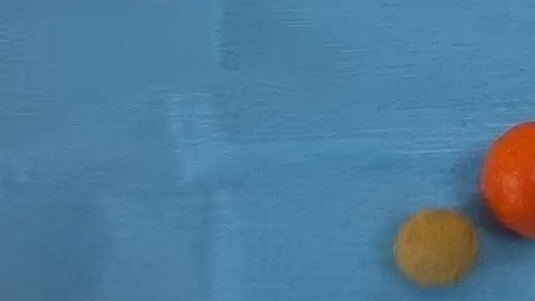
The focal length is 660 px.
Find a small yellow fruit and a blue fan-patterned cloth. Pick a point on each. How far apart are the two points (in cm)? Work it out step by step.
Small yellow fruit: at (435, 248), depth ≈ 20.3 cm
Blue fan-patterned cloth: at (140, 64), depth ≈ 26.0 cm
Gap in the image plane ≈ 12.7 cm
Depth gap = 26.0 - 20.3 = 5.7 cm
Total distance = sqrt(gap in the image plane^2 + depth gap^2) = sqrt(12.7^2 + 5.7^2) = 13.9 cm
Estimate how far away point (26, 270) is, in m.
0.218
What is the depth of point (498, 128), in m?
0.240
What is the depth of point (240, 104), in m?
0.249
